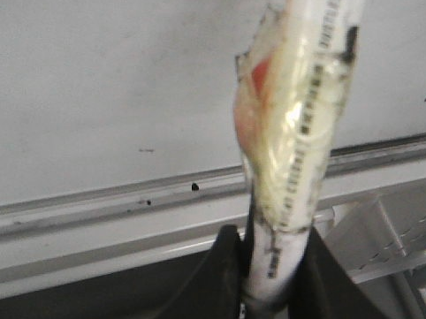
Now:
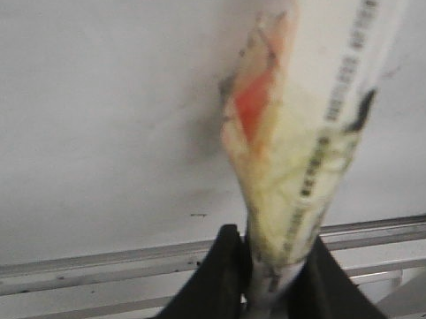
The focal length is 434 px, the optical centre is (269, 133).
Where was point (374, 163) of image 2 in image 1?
hidden
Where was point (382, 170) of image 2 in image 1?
hidden
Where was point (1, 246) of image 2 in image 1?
out of view
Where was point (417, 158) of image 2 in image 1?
hidden
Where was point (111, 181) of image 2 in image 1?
[68, 111]
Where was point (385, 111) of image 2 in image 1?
hidden
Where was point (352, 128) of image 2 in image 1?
moved
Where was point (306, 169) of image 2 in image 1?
moved
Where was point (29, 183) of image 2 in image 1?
out of view
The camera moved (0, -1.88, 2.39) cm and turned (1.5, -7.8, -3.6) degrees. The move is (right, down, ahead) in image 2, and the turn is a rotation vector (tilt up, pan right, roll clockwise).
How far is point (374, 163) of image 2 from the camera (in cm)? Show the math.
Match in image 1: hidden, so can't triangulate
Depth by eye ≈ 13.3 cm
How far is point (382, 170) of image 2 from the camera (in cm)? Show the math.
Match in image 1: hidden, so can't triangulate
Depth by eye ≈ 13.8 cm
